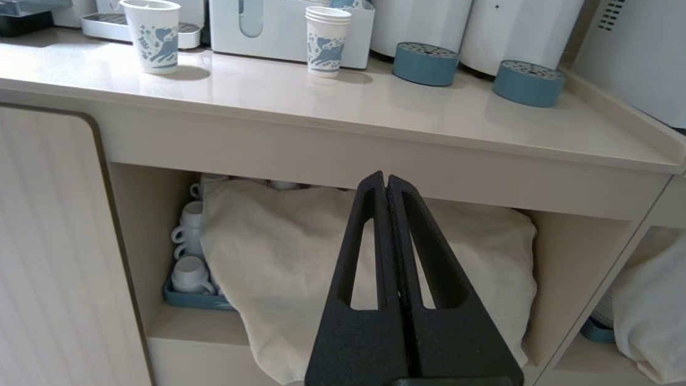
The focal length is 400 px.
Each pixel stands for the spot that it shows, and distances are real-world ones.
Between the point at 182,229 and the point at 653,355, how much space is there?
104.7cm

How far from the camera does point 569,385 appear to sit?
0.867 m

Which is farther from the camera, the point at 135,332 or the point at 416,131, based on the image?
the point at 135,332

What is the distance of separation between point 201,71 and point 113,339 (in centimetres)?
51.7

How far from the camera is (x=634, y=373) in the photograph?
858 millimetres

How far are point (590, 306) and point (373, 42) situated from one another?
2.169 feet

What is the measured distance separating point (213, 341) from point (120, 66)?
0.514 m

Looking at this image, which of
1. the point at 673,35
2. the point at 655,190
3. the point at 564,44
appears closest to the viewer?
the point at 655,190

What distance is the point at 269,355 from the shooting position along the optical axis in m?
0.793

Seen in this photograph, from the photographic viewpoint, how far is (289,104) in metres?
0.562

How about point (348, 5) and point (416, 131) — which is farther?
point (348, 5)

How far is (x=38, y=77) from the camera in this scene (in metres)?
0.533

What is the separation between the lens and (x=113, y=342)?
2.485 feet

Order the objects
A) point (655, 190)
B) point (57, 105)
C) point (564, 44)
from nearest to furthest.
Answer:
point (57, 105) < point (655, 190) < point (564, 44)

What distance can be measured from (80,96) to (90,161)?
8.8 cm

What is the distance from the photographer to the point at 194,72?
0.624 metres

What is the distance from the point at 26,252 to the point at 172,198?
0.838 feet

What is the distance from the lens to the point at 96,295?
696 millimetres

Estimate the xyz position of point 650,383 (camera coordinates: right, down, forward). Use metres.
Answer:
(0.675, 0.417, 0.861)

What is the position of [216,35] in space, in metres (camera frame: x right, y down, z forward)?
(-0.217, -0.272, 0.716)

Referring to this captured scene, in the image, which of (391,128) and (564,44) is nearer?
(391,128)

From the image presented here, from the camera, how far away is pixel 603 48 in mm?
858

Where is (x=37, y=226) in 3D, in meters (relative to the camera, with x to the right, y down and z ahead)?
(-0.461, 0.051, 0.623)
